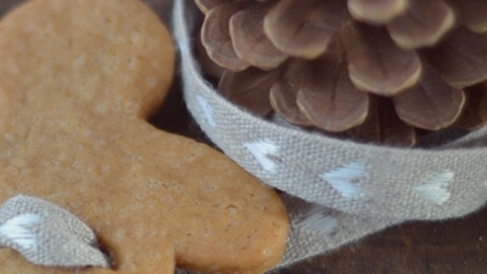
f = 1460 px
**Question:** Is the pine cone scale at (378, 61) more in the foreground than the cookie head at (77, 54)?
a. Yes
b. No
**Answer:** a.

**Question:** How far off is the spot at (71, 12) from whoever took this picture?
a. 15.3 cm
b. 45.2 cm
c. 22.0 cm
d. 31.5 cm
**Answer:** d.

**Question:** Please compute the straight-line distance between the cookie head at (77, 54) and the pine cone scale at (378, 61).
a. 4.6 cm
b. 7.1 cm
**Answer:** b.

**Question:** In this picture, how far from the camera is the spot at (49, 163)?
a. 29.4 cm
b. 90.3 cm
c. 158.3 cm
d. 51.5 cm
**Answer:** a.

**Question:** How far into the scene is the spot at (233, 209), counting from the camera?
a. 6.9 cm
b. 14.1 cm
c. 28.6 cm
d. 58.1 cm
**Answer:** c.

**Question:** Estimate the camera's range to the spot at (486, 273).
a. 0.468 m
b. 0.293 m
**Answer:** b.

